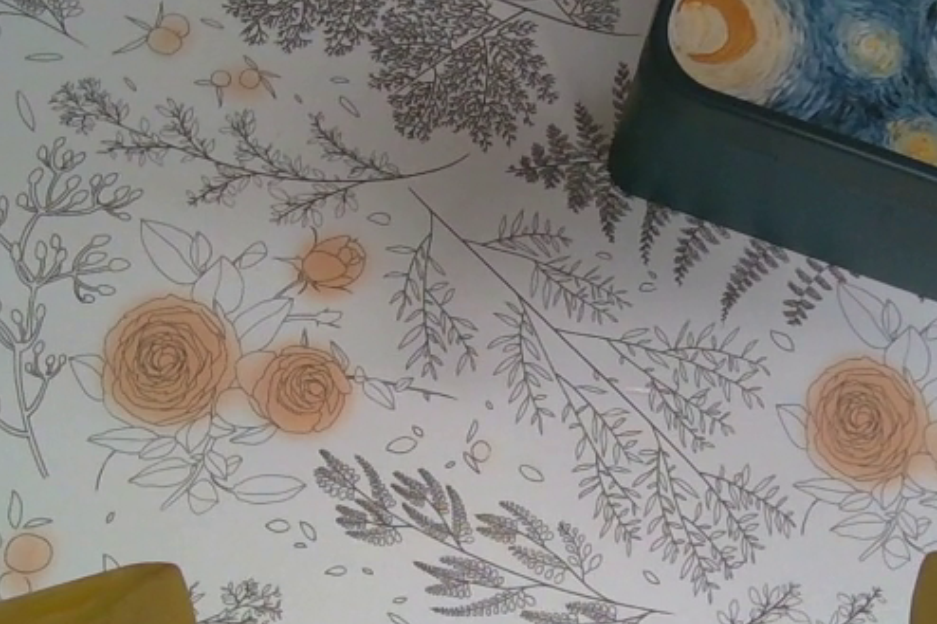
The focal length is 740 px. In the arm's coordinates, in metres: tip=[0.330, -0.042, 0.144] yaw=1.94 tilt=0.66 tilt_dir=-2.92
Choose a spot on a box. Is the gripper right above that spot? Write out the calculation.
Box: at (911, 18)
Going straight down, the gripper lands at: (503, 521)
Error right in the picture ~ 0.094 m
Error up in the picture ~ 0.119 m
Picture right, in the arm's axes = (cos(yaw), sin(yaw)) = (cos(1.94), sin(1.94)) = (-0.361, 0.933)
Picture up, in the arm's axes = (-sin(yaw), cos(yaw)) = (-0.933, -0.361)
Move = error right * picture right + error up * picture up = 0.094 * (-0.361, 0.933) + 0.119 * (-0.933, -0.361) = (-0.145, 0.045) m
Goal = tip + move = (0.330, -0.042) + (-0.145, 0.045) = (0.185, 0.003) m
Length of the move = sqrt((-0.145)**2 + 0.045**2) = 0.152 m
Lined up (within 0.02 m)? 0.152 >= 0.02, so no
